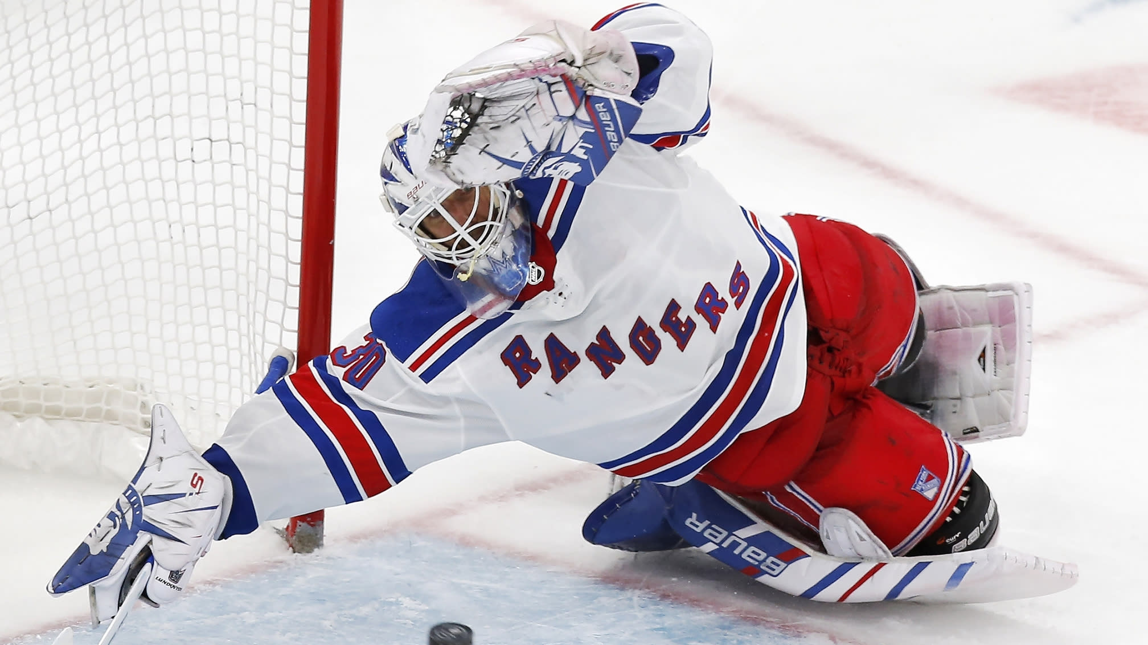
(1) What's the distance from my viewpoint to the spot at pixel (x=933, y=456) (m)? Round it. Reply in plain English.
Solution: The spot at pixel (x=933, y=456) lies at roughly 3.64 m from the camera.
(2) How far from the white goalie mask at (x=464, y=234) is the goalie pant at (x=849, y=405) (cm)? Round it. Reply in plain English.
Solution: Measured point to point, the goalie pant at (x=849, y=405) and the white goalie mask at (x=464, y=234) are 94 cm apart.
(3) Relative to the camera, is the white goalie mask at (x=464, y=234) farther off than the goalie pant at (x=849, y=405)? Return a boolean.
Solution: False
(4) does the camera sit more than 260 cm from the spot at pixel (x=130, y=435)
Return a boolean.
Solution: True
